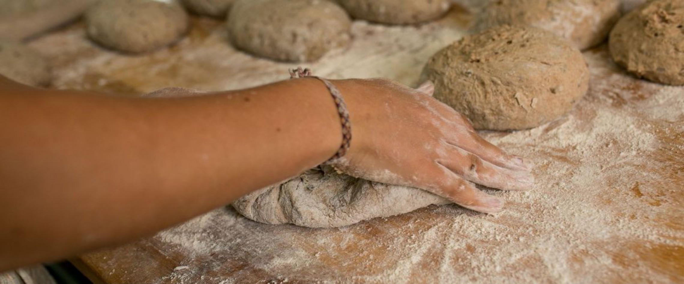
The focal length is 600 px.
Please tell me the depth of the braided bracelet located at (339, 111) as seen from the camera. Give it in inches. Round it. 16 in
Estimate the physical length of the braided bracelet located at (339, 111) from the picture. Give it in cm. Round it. 6 cm
